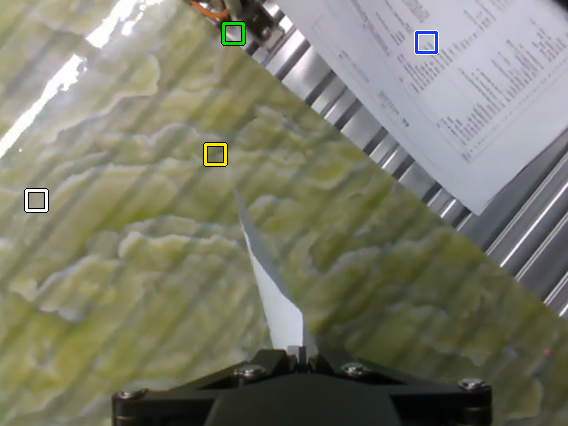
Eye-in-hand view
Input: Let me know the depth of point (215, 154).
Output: about 547 millimetres
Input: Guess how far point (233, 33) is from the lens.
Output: about 549 millimetres
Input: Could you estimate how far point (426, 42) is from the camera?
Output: about 538 millimetres
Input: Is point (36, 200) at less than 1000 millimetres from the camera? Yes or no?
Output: yes
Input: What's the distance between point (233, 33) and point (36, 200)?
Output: about 260 millimetres
